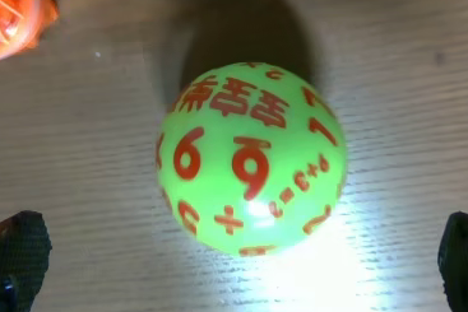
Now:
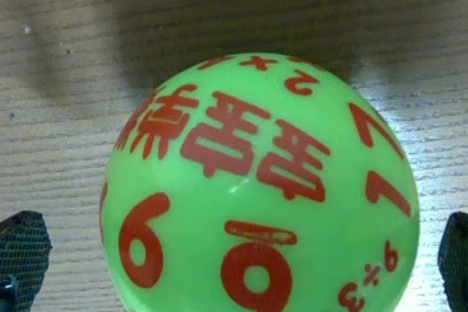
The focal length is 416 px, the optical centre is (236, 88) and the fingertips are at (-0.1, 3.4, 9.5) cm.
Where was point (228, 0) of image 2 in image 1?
[227, 37]
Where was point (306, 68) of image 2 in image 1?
[277, 68]
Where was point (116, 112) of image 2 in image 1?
[154, 111]
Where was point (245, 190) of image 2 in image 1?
[244, 121]
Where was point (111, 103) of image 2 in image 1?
[151, 105]
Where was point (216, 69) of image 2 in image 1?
[226, 68]
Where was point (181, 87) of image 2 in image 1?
[207, 77]
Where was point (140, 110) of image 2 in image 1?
[181, 94]
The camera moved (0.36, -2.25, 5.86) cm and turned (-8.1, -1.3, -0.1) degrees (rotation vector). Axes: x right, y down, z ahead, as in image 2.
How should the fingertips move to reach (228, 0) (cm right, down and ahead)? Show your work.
Same point in image 1: (227, 37)
Lens distortion: small
Without the rotation = (227, 37) rotated by (8.1, 1.3, 0.1) degrees = (236, -24)
Parallax in y = -24 - 0 = -24 px
Pixels from centre = -24 - 88 = -112 px
Depth = (focal length * move down - pixels from centre * move ahead) / parallax = (416 * (-2.25) - (-112) * 5.86) / (-24) = (-936 - (-656.32)) / (-24) = -279.68 / (-24) = 11.7 cm
Right of the camera = (x - centre x) * depth / focal length = (228 - 236) * 11.7 / 416 = -0.2 cm
Down from the camera = (y - centre y) * depth / focal length = (0 - 88) * 11.7 / 416 = -2.5 cm
From the fingertips = (right, down, depth) - fingertips = (-0.2, -2.5, 11.7) - (-0.1, 3.4, 9.5) = (-0.1, -5.9, 2.2) cm
Would the fingertips close on that exact spot? no
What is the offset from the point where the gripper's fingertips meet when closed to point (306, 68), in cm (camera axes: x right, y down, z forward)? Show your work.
Same point in image 1: (277, 68)
Lens distortion: small
Without the rotation = (277, 68) rotated by (8.1, 1.3, 0.1) degrees = (287, 8)
Parallax in y = 8 - 68 = -60 px
Pixels from centre = 8 - 88 = -80 px
Depth = (focal length * move down - pixels from centre * move ahead) / parallax = (416 * (-2.25) - (-80) * 5.86) / (-60) = (-936 - (-468.8)) / (-60) = -467.2 / (-60) = 7.8 cm
Right of the camera = (x - centre x) * depth / focal length = (306 - 236) * 7.8 / 416 = 1.3 cm
Down from the camera = (y - centre y) * depth / focal length = (68 - 88) * 7.8 / 416 = -0.4 cm
From the fingertips = (right, down, depth) - fingertips = (1.3, -0.4, 7.8) - (-0.1, 3.4, 9.5) = (1.4, -3.8, -1.7) cm
Would the fingertips close on that exact spot? no
